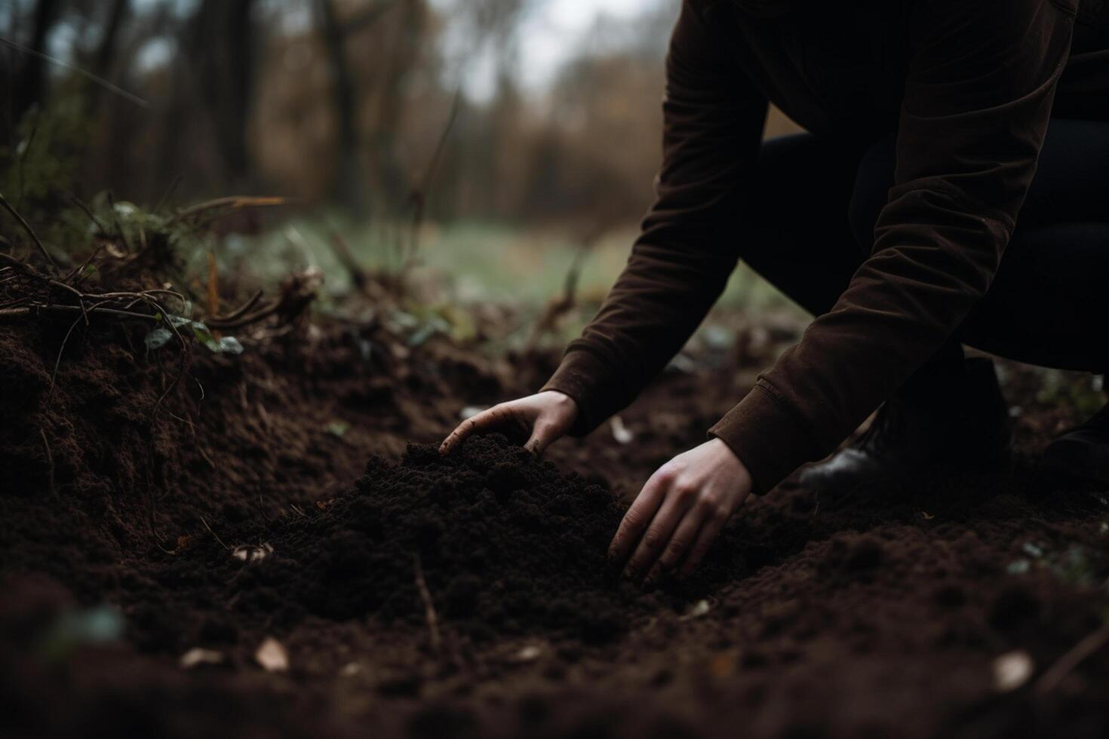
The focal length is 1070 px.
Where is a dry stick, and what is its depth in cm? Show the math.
Position in the image: (425, 184)
Endpoints: (400, 273), (458, 87)
Size in pixels = √((458 − 400)² + (273 − 87)²) = 195 px
Real size ≈ 35.2 cm
Depth = focal length × real size / size in pixels = 1070 × 35.2 / 195 = 193.1 cm
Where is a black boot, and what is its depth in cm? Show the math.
Position in the image: (925, 436)
Endpoints: (801, 483), (1007, 406)
Size in pixels = √((1007 − 801)² + (483 − 406)²) = 220 px
Real size ≈ 26.5 cm
Depth = focal length × real size / size in pixels = 1070 × 26.5 / 220 = 128.9 cm
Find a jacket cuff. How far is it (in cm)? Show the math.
Position in the image: (766, 438)
Endpoints: (742, 401), (790, 474)
Size in pixels = √((790 − 742)² + (474 − 401)²) = 87 px
Real size ≈ 7.9 cm
Depth = focal length × real size / size in pixels = 1070 × 7.9 / 87 = 97.2 cm
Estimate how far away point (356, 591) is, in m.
0.962
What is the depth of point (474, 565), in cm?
97.7
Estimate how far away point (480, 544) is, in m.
0.995
